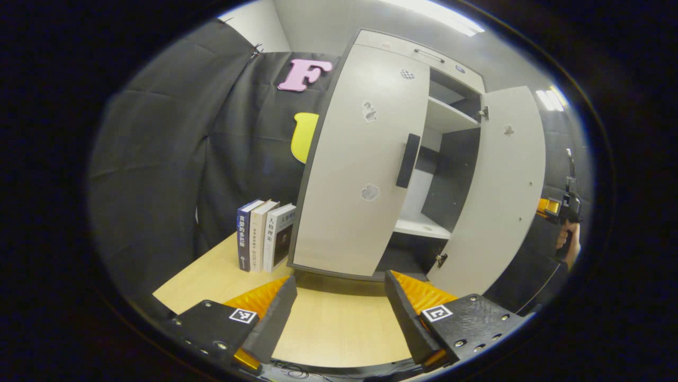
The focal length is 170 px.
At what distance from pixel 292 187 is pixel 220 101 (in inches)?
32.55

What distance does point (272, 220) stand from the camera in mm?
558

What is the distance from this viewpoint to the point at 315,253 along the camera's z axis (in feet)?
1.654

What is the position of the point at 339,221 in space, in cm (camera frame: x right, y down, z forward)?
(0.3, 9.4, 47.6)

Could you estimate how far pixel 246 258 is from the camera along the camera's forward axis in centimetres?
55.9

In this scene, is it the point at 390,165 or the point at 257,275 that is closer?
the point at 390,165

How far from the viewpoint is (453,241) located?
0.504m

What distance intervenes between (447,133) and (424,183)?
1.010ft

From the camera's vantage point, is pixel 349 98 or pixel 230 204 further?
pixel 230 204

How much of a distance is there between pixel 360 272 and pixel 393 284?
1.542ft

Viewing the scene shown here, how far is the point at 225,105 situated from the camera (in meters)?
0.786

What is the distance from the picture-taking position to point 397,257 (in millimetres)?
692

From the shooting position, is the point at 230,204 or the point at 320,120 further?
the point at 230,204

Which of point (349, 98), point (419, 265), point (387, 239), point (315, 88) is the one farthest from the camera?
point (315, 88)

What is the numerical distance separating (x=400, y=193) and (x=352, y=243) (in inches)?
8.69

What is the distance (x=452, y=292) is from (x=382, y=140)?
24.27 inches

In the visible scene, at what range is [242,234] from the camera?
1.749ft

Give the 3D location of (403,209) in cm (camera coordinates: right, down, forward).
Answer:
(31.9, 9.6, 77.3)

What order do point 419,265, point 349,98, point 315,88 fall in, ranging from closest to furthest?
point 349,98 < point 419,265 < point 315,88

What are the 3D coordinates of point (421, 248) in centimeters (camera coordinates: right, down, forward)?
(39.5, 29.7, 69.0)

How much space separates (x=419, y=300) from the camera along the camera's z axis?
8.8 centimetres

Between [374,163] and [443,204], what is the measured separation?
16.76 inches

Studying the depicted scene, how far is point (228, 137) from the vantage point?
855mm
